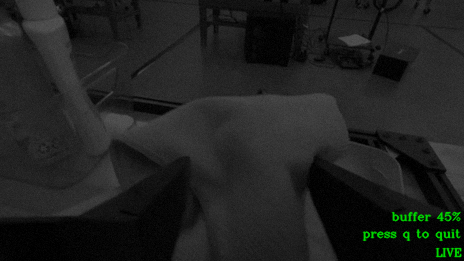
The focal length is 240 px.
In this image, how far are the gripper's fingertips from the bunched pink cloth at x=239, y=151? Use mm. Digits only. 12
